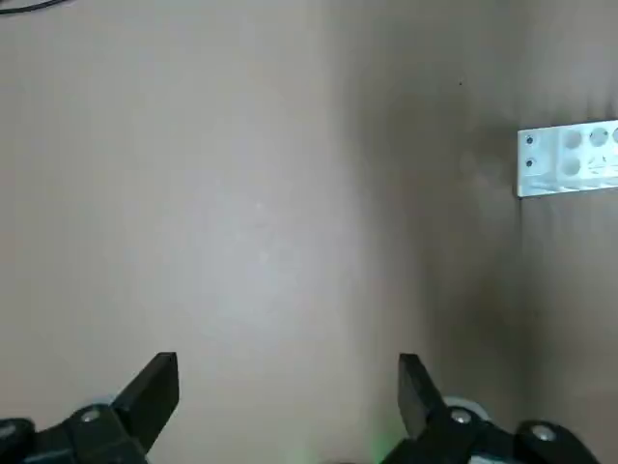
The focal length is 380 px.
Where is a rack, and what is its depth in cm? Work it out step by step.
Location: (570, 159)
Opposite edges: (563, 126), (570, 191)
Size in pixels = √((570 − 563)² + (191 − 126)²) = 65 px
Real size ≈ 9.8 cm
Depth = focal length × real size ÷ size in pixels = 380 × 9.8 ÷ 65 = 57.3 cm
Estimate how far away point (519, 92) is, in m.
0.54
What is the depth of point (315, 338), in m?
0.63
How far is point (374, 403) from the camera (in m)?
0.66
